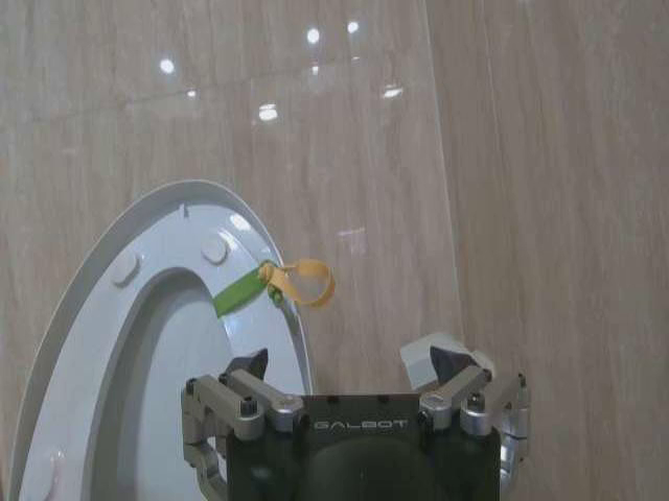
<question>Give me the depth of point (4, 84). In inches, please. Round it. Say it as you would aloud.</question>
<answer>thirty-one inches</answer>
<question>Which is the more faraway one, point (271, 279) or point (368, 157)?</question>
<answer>point (368, 157)</answer>
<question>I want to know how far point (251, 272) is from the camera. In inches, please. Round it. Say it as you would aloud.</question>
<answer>seventeen inches</answer>
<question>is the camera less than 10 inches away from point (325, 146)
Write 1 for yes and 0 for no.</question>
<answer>0</answer>
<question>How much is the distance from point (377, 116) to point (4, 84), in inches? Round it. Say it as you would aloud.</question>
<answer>thirty-four inches</answer>
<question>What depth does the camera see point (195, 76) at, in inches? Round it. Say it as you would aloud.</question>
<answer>thirty inches</answer>
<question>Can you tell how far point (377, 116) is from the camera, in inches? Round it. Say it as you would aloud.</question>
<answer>twenty-nine inches</answer>
